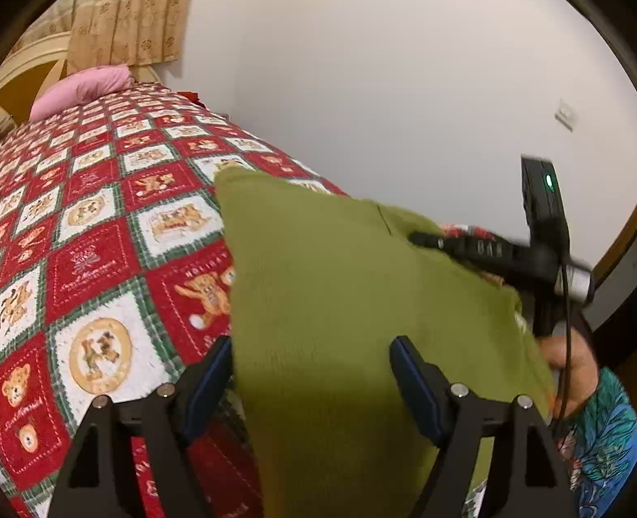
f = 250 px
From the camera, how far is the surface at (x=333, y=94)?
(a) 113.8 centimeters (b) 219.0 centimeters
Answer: a
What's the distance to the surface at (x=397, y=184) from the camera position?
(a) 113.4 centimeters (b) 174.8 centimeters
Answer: a
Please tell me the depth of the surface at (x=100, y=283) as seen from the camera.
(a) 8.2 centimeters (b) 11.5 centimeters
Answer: b
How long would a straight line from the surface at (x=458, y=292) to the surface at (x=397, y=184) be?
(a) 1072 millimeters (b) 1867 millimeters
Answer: a
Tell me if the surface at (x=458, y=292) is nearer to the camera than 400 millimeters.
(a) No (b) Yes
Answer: b
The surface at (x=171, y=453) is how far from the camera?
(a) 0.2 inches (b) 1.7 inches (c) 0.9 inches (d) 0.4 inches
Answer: b
